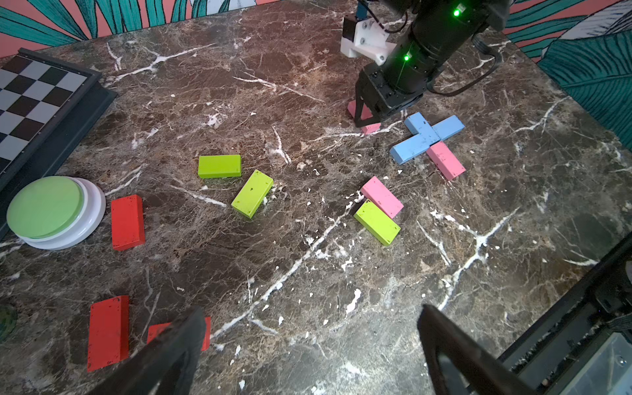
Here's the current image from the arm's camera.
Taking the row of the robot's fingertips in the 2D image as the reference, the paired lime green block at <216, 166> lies above it.
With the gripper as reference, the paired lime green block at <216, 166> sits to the left.
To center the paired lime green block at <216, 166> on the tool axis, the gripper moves 13.6 cm to the left and 2.6 cm down.
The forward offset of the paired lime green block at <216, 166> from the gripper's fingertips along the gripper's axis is 23.7 cm.
